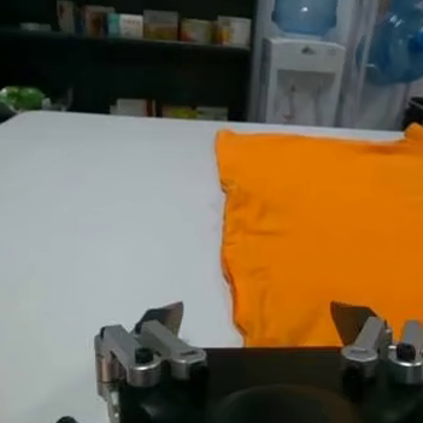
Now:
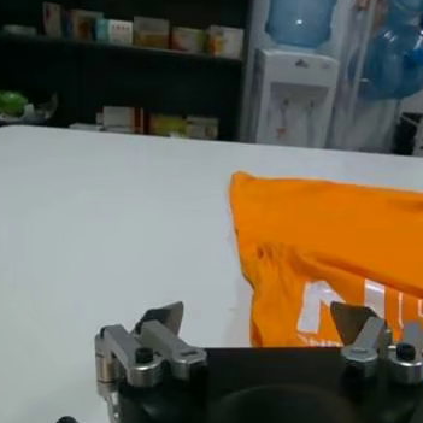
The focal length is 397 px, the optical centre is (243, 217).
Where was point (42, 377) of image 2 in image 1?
[64, 294]
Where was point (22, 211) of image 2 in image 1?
[44, 178]
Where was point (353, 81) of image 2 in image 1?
[360, 66]
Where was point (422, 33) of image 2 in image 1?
out of view
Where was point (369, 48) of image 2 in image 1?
[375, 34]
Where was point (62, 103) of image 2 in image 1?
[77, 96]
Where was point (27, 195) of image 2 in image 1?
[47, 167]
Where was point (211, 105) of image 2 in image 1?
[220, 95]
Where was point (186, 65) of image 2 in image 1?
[195, 56]
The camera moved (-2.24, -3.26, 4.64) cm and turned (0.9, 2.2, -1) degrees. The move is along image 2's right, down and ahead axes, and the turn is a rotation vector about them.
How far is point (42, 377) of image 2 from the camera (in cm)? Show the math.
Same point in image 1: (64, 294)
Lens distortion: small
Without the rotation = (64, 294) rotated by (-0.9, -2.2, 1) degrees = (43, 299)
Disparity in y = 299 − 377 = -78 px
Pixels from centre = 299 − 217 = 82 px
Depth = (focal length × move down − pixels from centre × move ahead) / disparity = (397 × (-3.26) − 82 × 4.64) / (-78) = (-1294.22 − 380.48) / (-78) = -1674.7 / (-78) = 21.5 cm
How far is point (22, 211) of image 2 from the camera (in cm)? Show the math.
Same point in image 1: (44, 178)
Lens distortion: small
Without the rotation = (44, 178) rotated by (-0.9, -2.2, 1) degrees = (26, 180)
Disparity in y = 180 − 211 = -31 px
Pixels from centre = 180 − 217 = -37 px
Depth = (focal length × move down − pixels from centre × move ahead) / disparity = (397 × (-3.26) − (-37) × 4.64) / (-31) = (-1294.22 − (-171.68)) / (-31) = -1122.54 / (-31) = 36.2 cm
